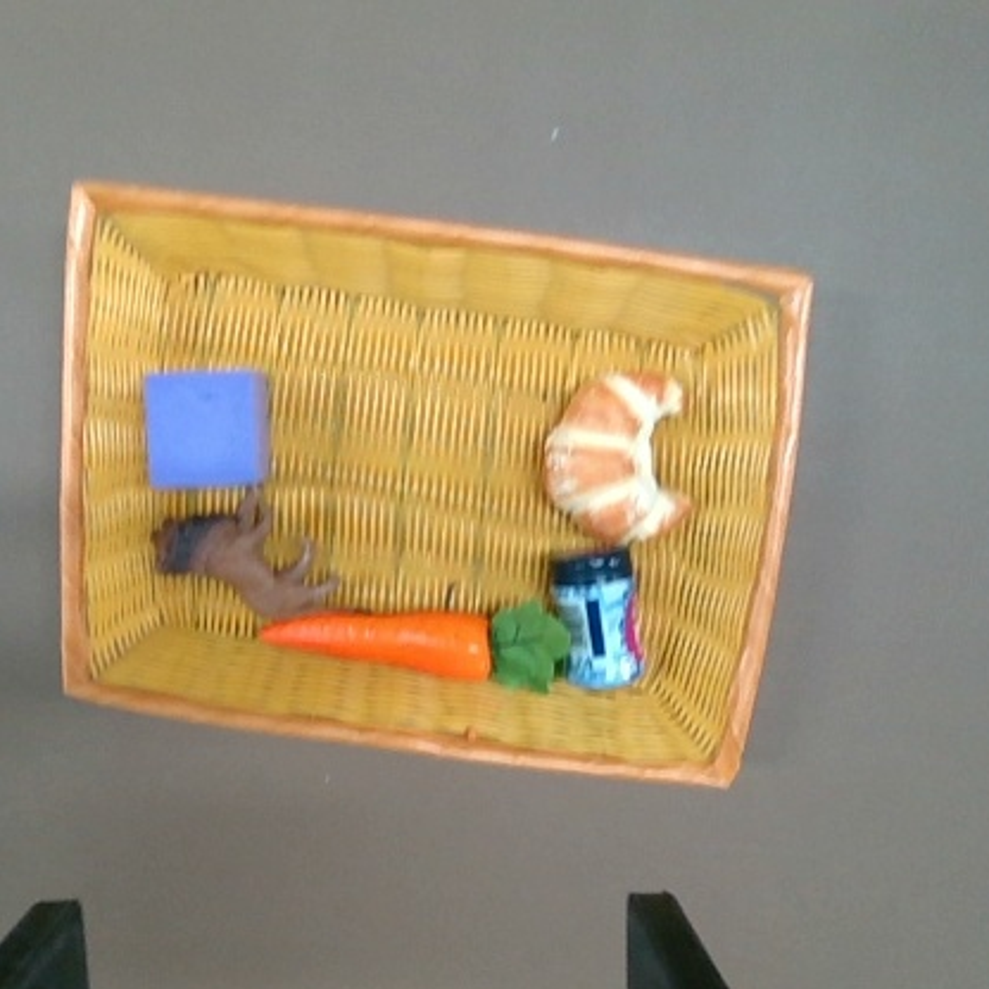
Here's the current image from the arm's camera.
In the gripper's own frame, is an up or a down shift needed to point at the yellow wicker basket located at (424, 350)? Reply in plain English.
In the gripper frame, pointing straight at the yellow wicker basket located at (424, 350) requires the gripper to move up.
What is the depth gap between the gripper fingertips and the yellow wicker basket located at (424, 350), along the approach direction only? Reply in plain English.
To be level with the yellow wicker basket located at (424, 350), the gripper must still advance 40 cm.
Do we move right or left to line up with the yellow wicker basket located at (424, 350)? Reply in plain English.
In this image, the yellow wicker basket located at (424, 350) sits on the gripper's right.
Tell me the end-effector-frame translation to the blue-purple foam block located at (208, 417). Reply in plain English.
In the end effector's own frame, reaching the blue-purple foam block located at (208, 417) takes a move of 10 cm left, 11 cm up and 35 cm forward.
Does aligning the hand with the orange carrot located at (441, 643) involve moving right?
Yes.
